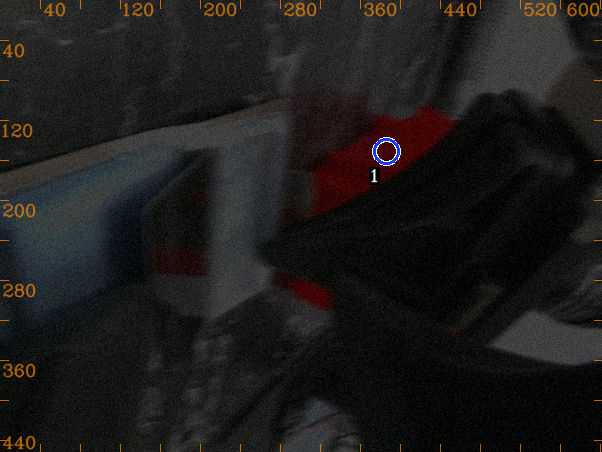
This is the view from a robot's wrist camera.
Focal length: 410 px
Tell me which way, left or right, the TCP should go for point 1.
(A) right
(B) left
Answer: A
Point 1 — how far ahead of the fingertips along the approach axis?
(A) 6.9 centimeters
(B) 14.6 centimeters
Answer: B
